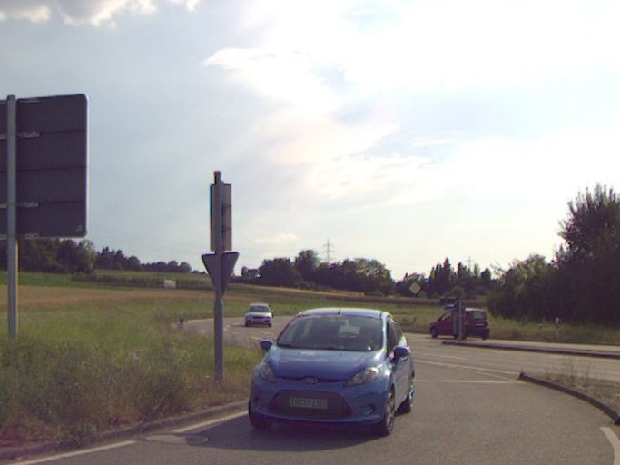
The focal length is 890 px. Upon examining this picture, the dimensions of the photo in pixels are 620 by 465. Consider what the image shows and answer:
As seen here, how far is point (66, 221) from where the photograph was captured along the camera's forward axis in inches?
628

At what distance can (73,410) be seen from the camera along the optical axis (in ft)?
32.5

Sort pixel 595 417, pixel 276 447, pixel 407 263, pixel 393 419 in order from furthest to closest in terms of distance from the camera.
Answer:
pixel 407 263, pixel 595 417, pixel 393 419, pixel 276 447

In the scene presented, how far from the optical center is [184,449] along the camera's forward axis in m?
8.68

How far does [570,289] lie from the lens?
60683 mm

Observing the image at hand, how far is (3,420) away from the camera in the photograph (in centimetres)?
890

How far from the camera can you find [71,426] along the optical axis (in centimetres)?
915

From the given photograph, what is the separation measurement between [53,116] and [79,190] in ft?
4.67

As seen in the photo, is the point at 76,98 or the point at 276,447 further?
the point at 76,98

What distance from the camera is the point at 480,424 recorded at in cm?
1109

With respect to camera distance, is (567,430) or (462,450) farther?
(567,430)

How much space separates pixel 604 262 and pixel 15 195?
1825 inches

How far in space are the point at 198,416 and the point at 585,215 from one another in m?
57.1

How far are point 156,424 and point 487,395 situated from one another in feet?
20.4

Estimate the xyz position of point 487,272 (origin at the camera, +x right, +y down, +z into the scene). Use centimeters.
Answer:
(1458, 330, 7708)

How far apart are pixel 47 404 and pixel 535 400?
7.66 m

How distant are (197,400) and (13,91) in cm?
743

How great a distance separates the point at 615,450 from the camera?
955cm

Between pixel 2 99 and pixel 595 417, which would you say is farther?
pixel 2 99

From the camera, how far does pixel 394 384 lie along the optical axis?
37.1 feet

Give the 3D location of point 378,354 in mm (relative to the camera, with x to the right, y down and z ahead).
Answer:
(805, 1426, 10989)

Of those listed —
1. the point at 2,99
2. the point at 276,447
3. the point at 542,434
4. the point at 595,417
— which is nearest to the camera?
the point at 276,447

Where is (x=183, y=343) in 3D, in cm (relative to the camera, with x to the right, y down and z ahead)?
(-255, 214, 1768)
